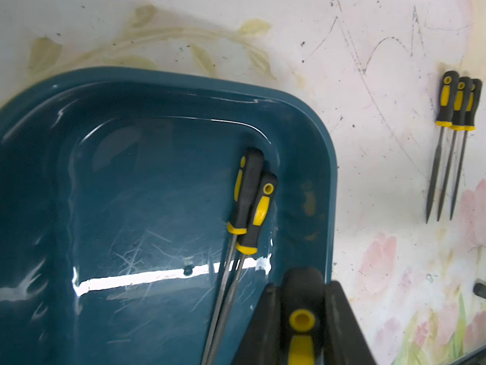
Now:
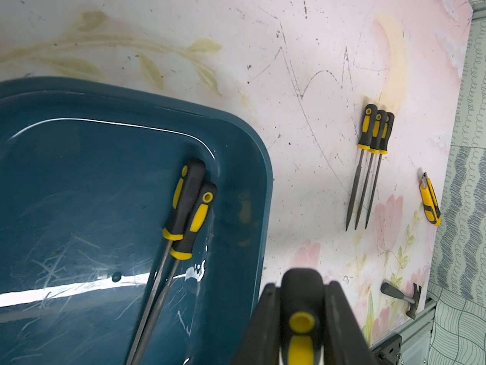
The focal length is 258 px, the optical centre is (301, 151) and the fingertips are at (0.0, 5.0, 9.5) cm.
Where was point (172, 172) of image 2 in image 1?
[232, 163]
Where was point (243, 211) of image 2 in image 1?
[308, 203]
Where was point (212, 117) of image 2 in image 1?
[267, 99]
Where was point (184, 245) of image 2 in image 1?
[249, 239]
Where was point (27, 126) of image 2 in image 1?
[96, 127]
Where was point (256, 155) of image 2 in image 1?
[317, 140]
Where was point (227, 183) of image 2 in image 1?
[288, 173]
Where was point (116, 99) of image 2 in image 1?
[170, 88]
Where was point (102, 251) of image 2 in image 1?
[173, 245]
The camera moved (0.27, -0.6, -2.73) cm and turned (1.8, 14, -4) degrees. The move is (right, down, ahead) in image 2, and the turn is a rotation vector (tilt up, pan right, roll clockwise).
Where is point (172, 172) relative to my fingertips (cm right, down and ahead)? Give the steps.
In image 1: (232, 163)
Lens distortion: small
Without the rotation = (232, 163) rotated by (-1.8, -14, 4) degrees = (157, 165)
Parallax in x = 157 - 172 = -15 px
Pixels from centre = 157 - 301 = -144 px
Depth = (focal length * move right - pixels from centre * move ahead) / parallax = (258 * 0.27 - (-144) * (-2.73)) / (-15) = (69.66 - 393.12) / (-15) = -323.46 / (-15) = 21.6 cm
Right of the camera ≈ -10.7 cm
Down from the camera ≈ 1.6 cm
Offset = (right, down, depth) - fingertips = (-10.7, 1.6, 21.6) - (0.0, 5.0, 9.5) = (-10.7, -3.4, 12.1) cm
Between the fingers? no
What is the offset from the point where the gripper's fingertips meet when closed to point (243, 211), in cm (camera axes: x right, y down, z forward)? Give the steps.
In image 1: (308, 203)
Lens distortion: small
Without the rotation = (308, 203) rotated by (-1.8, -14, 4) degrees = (240, 211)
Parallax in x = 240 - 243 = -3 px, too small to triangulate
Depth ≈ 21.3 cm
Right of the camera ≈ -4.7 cm
Down from the camera ≈ 4.6 cm
Offset = (right, down, depth) - fingertips = (-4.7, 4.6, 21.3) - (0.0, 5.0, 9.5) = (-4.7, -0.4, 11.8) cm
Between the fingers? no
